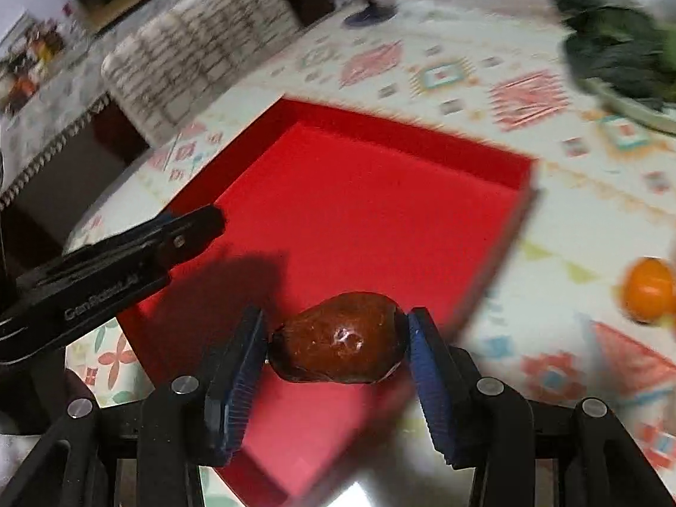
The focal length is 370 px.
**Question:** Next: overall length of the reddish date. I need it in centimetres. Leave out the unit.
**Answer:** 4.2

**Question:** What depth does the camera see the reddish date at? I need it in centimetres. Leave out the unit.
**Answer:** 10.2

